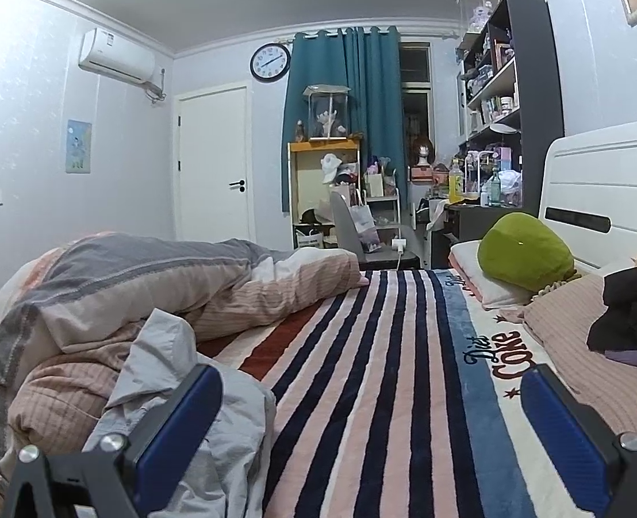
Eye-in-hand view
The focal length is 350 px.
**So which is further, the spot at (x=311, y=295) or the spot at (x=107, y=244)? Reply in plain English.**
The spot at (x=311, y=295) is more distant.

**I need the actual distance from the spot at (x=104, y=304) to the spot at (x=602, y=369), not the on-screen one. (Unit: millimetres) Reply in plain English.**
approx 883 millimetres

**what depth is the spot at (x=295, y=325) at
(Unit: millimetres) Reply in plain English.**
It's roughly 991 millimetres from the lens.

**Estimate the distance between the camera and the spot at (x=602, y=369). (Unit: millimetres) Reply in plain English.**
Roughly 453 millimetres from the viewpoint.

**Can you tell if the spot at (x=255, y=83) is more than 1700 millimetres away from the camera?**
yes

